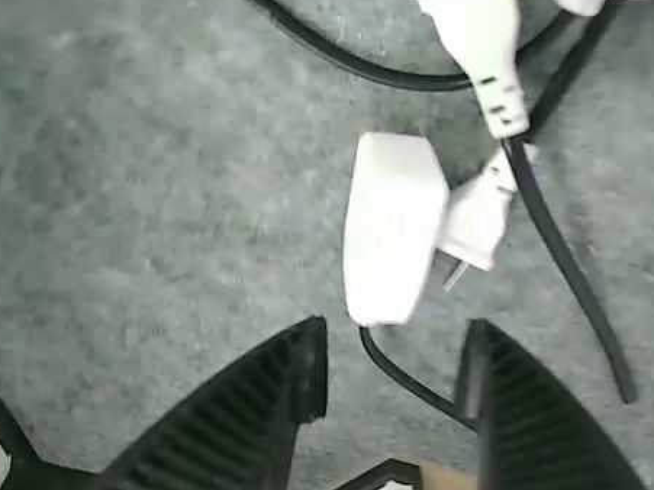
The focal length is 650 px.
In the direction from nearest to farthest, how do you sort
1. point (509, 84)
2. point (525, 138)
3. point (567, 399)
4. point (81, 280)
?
point (567, 399)
point (509, 84)
point (525, 138)
point (81, 280)

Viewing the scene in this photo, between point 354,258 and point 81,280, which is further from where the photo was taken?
point 81,280

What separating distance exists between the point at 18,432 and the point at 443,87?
0.208m

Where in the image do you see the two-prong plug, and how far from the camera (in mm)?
[467,5], 151 mm

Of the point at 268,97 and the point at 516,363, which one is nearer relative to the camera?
the point at 516,363

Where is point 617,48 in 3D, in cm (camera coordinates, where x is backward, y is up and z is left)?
(-16.7, 5.2, -7.7)

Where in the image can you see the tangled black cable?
(315,34)

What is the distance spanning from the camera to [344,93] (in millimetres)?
180

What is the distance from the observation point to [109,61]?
0.595 feet

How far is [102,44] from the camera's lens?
179mm

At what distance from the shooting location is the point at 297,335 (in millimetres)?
119

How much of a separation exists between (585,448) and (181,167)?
142mm

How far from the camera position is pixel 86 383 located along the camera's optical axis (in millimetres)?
246

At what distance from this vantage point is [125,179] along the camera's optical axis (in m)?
0.200

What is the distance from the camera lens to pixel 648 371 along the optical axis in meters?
0.225

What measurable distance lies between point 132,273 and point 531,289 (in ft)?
0.427

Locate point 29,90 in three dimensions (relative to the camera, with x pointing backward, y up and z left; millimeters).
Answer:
(-188, 42, 81)

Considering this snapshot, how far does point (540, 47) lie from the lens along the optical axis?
167 millimetres
